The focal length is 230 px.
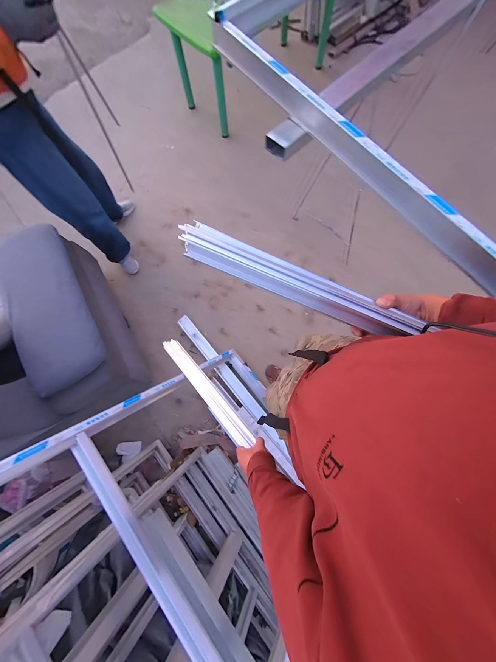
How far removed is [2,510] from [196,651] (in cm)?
115.6

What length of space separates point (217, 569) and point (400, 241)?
192.1cm

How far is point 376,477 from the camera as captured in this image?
0.588 feet

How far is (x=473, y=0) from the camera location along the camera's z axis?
706 millimetres

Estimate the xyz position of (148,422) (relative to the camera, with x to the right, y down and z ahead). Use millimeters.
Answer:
(-579, 531, 1317)

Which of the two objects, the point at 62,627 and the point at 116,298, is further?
the point at 116,298

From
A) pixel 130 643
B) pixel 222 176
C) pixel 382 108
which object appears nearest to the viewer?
pixel 130 643

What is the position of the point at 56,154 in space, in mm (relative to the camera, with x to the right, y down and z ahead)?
(-783, -721, 928)

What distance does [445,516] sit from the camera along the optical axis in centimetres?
13.7

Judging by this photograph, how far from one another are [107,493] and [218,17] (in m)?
1.383

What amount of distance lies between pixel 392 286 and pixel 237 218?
116.2 cm

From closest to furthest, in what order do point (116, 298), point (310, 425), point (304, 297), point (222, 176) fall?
point (310, 425), point (304, 297), point (116, 298), point (222, 176)

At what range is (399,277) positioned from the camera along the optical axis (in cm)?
136.1

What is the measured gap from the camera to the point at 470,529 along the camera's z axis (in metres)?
0.127

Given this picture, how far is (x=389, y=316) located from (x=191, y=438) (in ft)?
4.055

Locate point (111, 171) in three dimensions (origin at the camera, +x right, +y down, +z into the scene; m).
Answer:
(-1.215, -1.424, 2.019)

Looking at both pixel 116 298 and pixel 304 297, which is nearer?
pixel 304 297

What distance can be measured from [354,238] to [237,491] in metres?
1.826

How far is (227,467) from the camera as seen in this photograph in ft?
3.975

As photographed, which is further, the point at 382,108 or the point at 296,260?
the point at 296,260

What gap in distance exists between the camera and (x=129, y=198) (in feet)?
5.689

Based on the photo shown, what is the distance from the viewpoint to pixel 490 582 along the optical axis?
111mm

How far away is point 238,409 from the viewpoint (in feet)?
4.218
